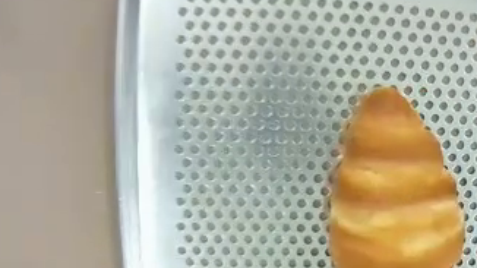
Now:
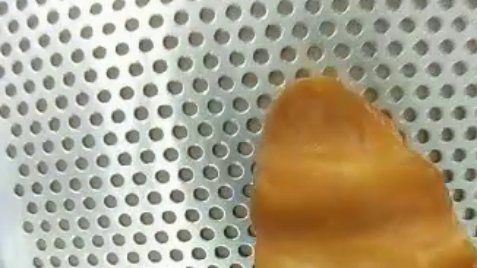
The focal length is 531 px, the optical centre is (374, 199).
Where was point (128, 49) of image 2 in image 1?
[280, 41]
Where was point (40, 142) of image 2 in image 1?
[205, 92]
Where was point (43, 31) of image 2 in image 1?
[221, 19]
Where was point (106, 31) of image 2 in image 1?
[267, 28]
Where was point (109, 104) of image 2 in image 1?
[261, 74]
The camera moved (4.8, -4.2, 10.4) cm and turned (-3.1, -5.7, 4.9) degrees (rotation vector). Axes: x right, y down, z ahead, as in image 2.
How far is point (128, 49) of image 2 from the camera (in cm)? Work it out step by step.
Match in image 1: (280, 41)
Lens distortion: too large to triangulate
Depth by eye ≈ 14.9 cm
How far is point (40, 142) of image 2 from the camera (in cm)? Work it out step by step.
Match in image 1: (205, 92)
Lens distortion: too large to triangulate
Depth by eye ≈ 15.3 cm
